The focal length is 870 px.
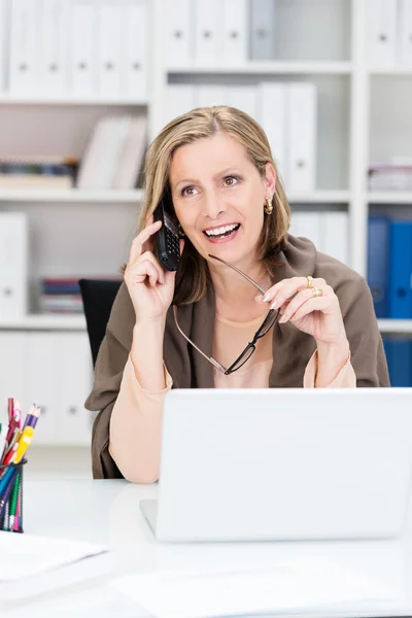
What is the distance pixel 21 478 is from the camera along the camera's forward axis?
1.03 metres

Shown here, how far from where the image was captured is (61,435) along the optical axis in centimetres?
297

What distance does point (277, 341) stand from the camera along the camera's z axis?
162cm

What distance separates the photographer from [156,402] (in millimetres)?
1441

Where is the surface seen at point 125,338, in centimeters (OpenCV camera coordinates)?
(-15, 5, 163)

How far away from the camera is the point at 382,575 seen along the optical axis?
0.90 meters

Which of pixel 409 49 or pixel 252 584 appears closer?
pixel 252 584

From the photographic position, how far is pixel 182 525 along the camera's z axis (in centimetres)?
98

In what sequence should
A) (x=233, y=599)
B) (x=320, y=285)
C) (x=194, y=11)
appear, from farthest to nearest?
(x=194, y=11) > (x=320, y=285) > (x=233, y=599)

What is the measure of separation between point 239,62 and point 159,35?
28 cm

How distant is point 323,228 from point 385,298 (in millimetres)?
314

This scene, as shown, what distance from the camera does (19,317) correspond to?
295cm

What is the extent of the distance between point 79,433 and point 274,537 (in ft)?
6.72

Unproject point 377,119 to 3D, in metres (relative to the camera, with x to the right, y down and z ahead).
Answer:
(0.63, -0.69, 3.18)

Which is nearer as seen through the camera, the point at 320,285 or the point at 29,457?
the point at 320,285

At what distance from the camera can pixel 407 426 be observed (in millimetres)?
968

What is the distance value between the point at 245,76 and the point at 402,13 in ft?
1.91

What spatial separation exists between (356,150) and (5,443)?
2.15m

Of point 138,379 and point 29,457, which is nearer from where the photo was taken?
point 138,379

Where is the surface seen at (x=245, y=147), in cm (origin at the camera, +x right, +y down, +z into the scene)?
(8, -31, 166)

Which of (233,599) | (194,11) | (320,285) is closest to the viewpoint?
(233,599)

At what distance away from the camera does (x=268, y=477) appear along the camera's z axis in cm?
96

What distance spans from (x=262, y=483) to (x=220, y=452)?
2.4 inches
